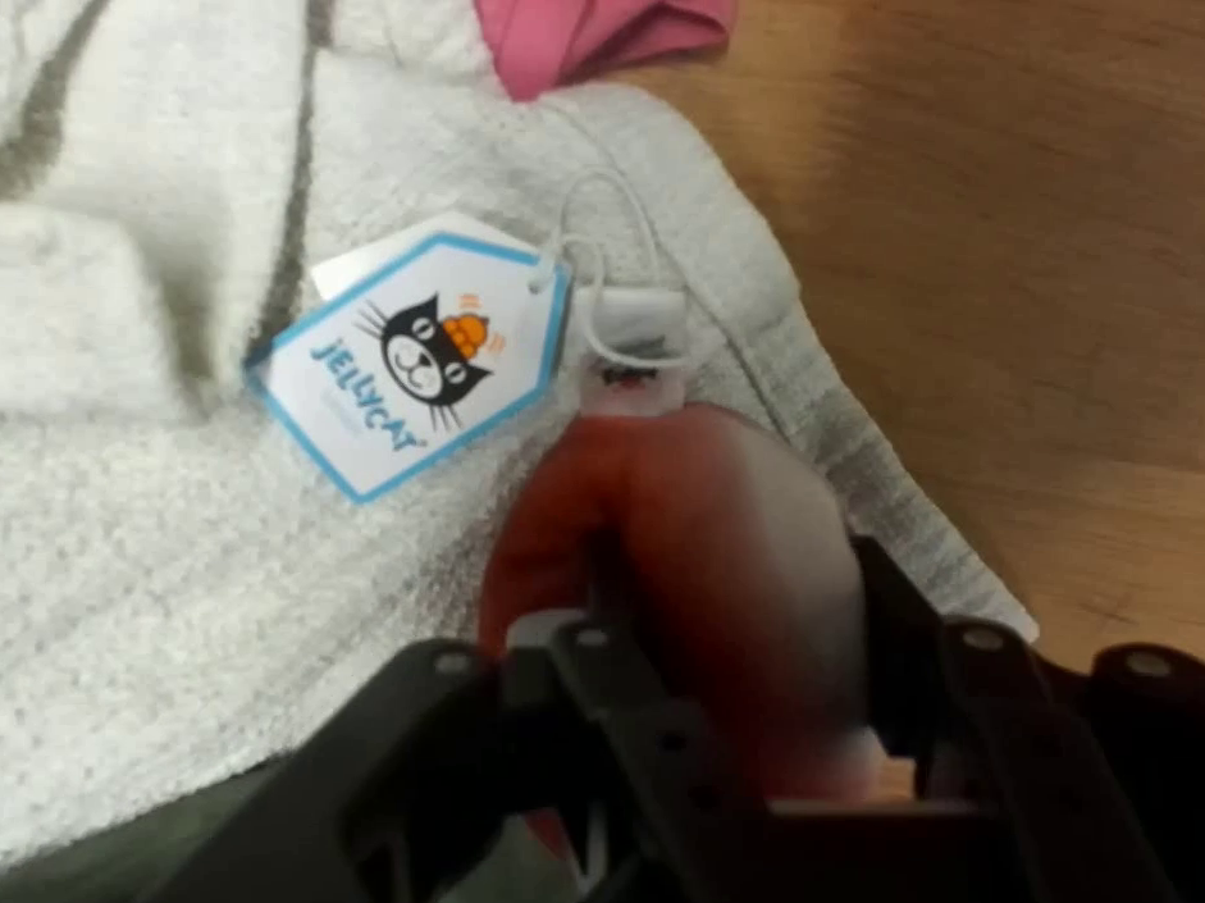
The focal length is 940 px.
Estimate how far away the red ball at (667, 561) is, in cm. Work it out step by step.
True span ≈ 6.0 cm
Edge pixels: (523, 486), (866, 665)
Apparent span = √((866 − 523)² + (665 − 486)²) = 387 px
Depth = focal length × true span / apparent span = 940 × 6.0 / 387 = 14.6 cm
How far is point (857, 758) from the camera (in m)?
0.135
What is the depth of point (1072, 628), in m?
0.211
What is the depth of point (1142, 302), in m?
0.188
